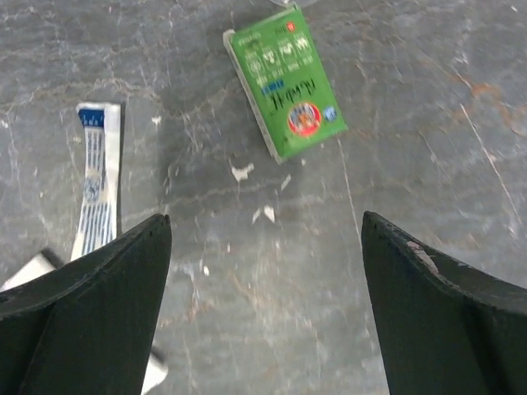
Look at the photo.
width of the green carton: 3.4 cm
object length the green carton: 5.6 cm
